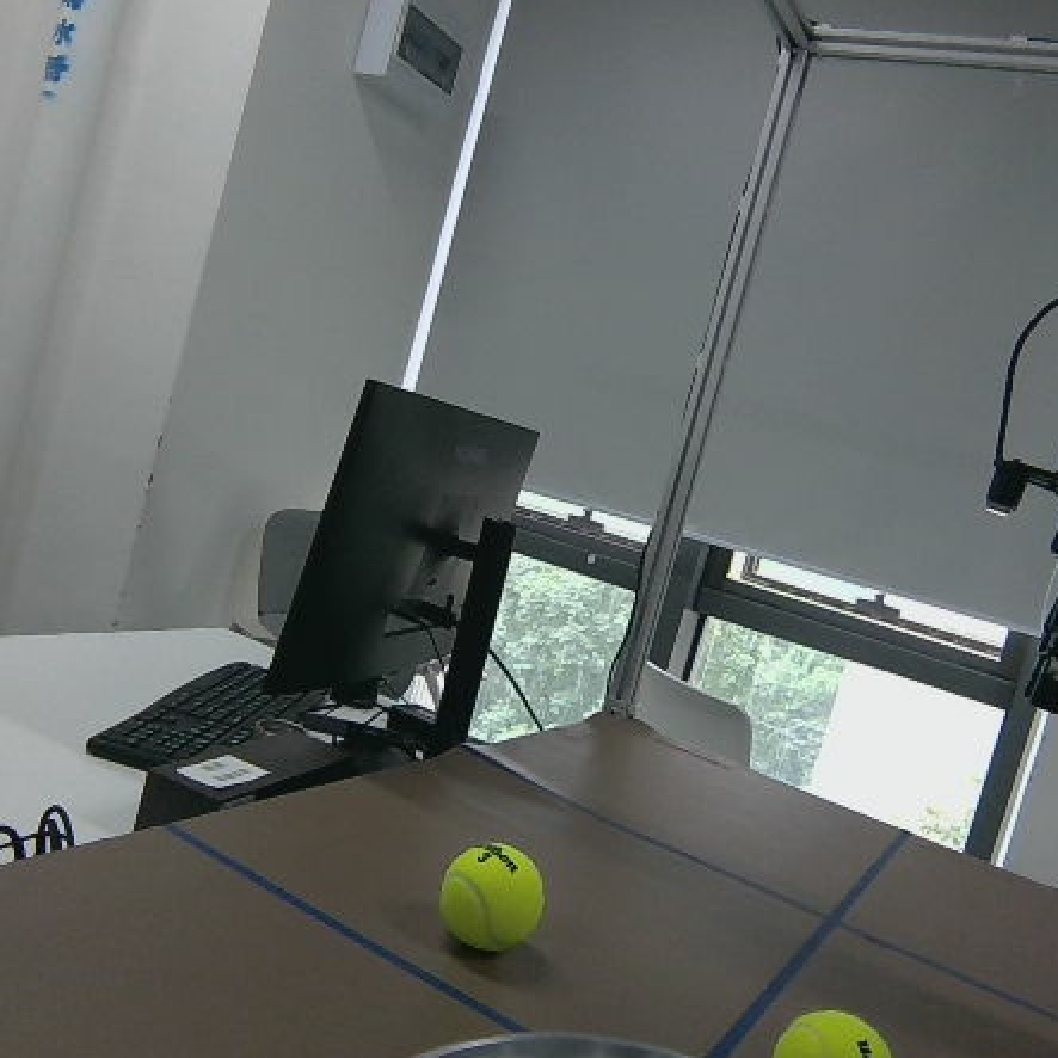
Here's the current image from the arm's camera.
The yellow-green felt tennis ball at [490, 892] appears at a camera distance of 71.0cm.
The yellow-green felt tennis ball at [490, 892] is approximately 6.7cm in width.
